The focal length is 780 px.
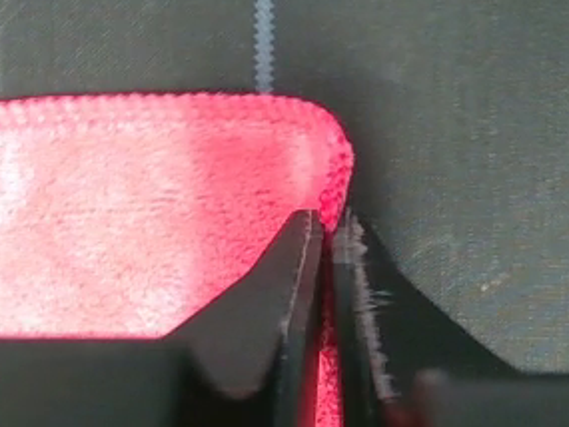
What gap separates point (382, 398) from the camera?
68 mm

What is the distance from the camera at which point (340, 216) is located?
0.481 ft

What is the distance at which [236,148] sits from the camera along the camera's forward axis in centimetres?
15.3

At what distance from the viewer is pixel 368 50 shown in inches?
5.88

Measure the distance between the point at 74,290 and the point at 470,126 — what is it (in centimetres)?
8.6

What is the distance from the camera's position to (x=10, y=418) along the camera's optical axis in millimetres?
34

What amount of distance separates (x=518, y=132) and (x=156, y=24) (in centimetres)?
7.4

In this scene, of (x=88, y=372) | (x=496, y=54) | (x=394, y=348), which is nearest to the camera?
(x=88, y=372)

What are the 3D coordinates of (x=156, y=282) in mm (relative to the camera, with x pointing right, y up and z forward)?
(-25, -14, 161)

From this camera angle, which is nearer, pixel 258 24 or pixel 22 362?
pixel 22 362

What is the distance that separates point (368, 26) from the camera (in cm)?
14.8

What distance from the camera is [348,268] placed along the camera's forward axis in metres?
0.118

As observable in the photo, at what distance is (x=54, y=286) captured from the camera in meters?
0.165

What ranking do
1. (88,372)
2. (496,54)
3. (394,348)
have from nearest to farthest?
(88,372) < (394,348) < (496,54)

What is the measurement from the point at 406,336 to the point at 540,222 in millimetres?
72

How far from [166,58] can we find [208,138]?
0.061 feet

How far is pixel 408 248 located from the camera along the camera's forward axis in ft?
0.510

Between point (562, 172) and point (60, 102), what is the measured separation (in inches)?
3.94

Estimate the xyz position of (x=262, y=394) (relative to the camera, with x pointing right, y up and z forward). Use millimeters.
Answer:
(-2, -16, 71)

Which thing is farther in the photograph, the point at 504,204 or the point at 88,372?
the point at 504,204

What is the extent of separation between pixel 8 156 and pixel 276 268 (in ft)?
0.245

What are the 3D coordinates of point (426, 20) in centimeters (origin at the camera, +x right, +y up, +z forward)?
(2.7, 3.7, 14.6)

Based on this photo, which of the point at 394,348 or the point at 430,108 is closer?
the point at 394,348
